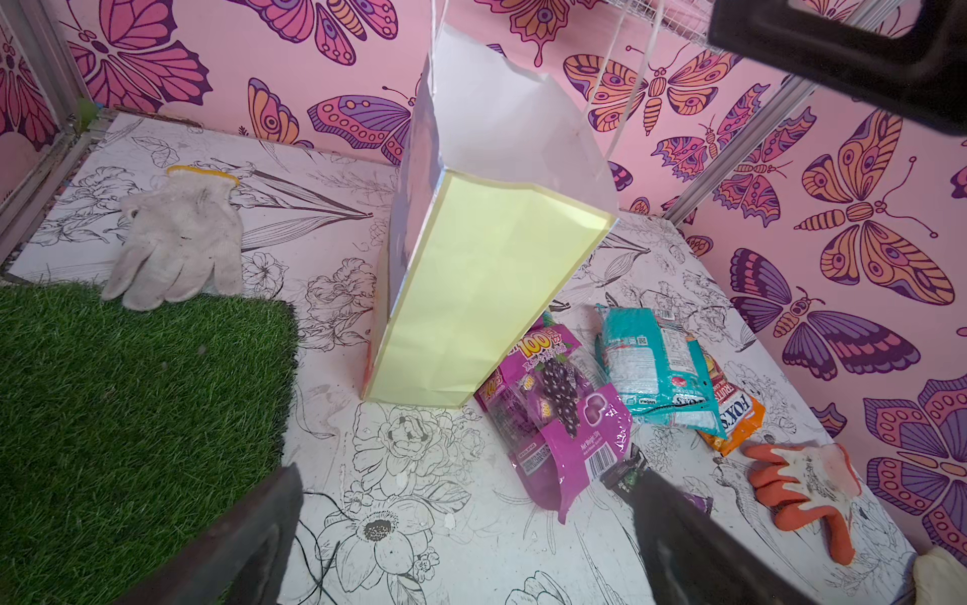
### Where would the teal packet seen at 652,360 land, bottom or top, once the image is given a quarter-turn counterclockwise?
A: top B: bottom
A

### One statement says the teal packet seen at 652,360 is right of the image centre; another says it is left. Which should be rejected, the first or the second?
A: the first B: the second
B

